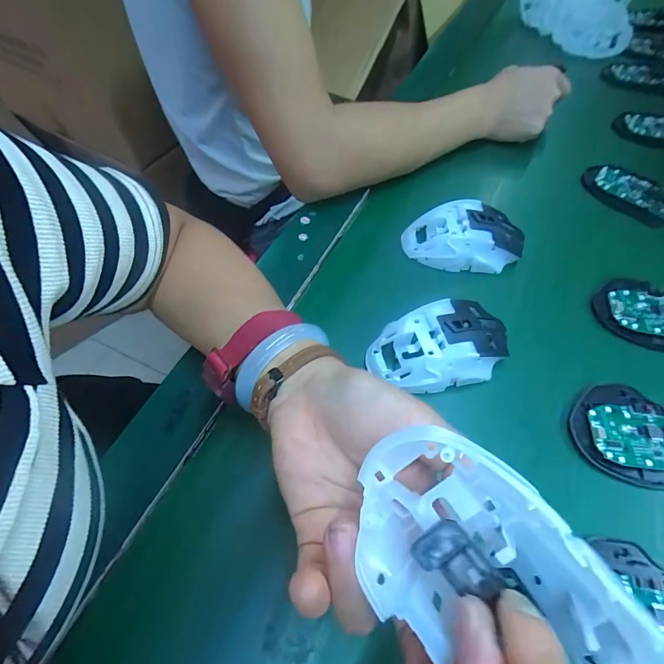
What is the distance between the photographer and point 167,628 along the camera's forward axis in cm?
23.1

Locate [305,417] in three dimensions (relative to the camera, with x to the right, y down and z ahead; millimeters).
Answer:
(-13, 43, 186)

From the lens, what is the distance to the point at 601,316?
320 mm

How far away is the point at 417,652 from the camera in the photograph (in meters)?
0.151

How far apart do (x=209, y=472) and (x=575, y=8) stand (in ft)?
2.630

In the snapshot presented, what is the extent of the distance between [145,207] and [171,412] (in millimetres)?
147

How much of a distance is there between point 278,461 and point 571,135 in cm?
55.7

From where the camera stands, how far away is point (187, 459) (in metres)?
0.271

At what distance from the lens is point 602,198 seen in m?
0.405

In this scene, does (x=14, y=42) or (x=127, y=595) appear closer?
(x=127, y=595)

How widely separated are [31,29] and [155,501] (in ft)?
2.944

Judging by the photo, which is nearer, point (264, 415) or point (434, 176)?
point (264, 415)

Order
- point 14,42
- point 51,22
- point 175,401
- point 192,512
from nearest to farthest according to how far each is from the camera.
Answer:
point 192,512, point 175,401, point 51,22, point 14,42

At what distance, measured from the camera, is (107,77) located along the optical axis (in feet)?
2.262

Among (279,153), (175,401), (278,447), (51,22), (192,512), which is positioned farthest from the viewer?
(51,22)

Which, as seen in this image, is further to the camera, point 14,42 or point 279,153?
point 14,42

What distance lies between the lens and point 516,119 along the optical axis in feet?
1.294

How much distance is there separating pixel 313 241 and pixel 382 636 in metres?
0.315

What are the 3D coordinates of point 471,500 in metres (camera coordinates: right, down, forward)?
(0.051, 0.060, 0.131)

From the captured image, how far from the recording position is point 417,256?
349 mm

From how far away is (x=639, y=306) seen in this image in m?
0.318

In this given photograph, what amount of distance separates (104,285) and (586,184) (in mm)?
492

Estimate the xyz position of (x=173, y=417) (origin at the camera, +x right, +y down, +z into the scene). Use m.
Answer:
(-0.117, 0.063, 0.283)
